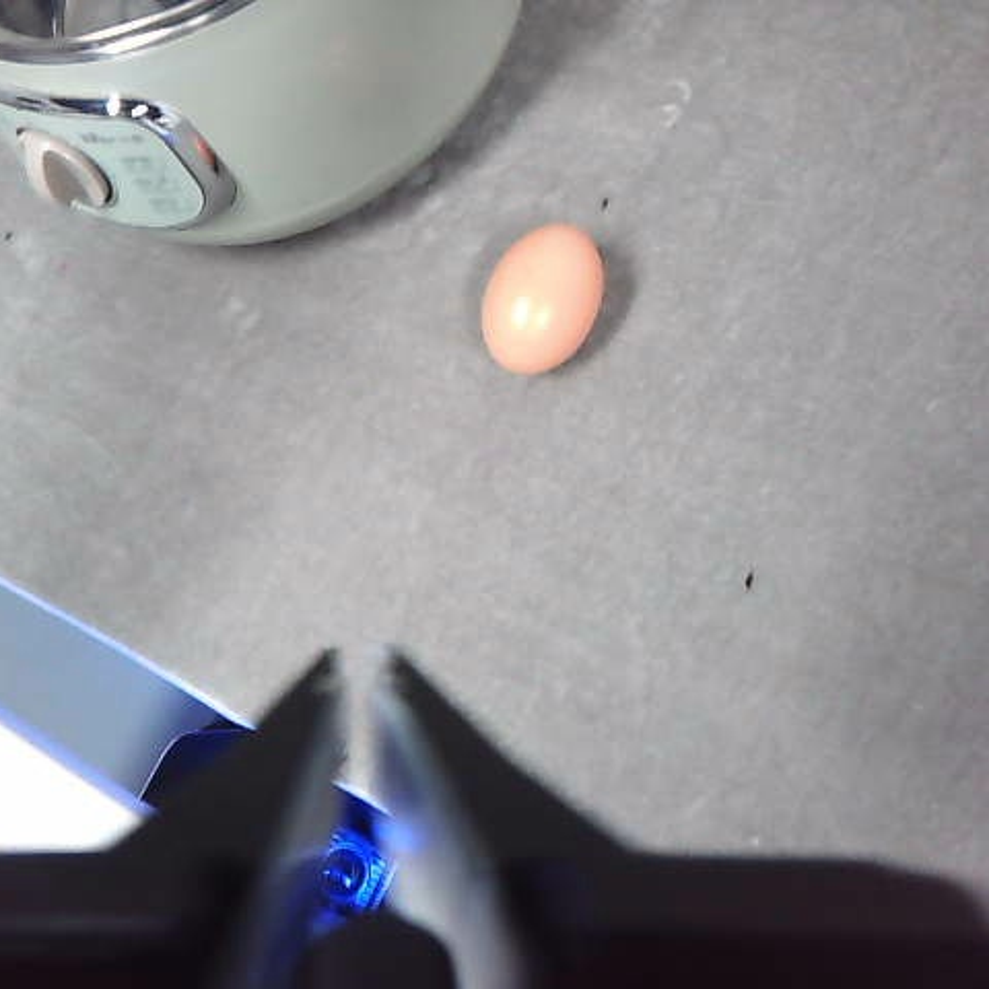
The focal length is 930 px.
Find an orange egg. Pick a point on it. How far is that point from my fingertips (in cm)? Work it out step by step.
Where the fingertips would meet: pixel (361, 670), depth ≈ 13.4 cm
Orange egg: pixel (544, 287), depth ≈ 34.4 cm
Forward = object depth − fingertip depth = 34.4 − 13.4 = 21.0 cm
Right of the fingertips ≈ 6.8 cm
Down from the fingertips ≈ -10.1 cm
Total distance = √(forward² + right² + down²) = √(21.0² + 6.8² + (-10.1)²) = 24.3 cm
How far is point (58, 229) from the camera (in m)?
0.476
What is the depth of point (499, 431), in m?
0.373
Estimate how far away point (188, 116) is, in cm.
32.8
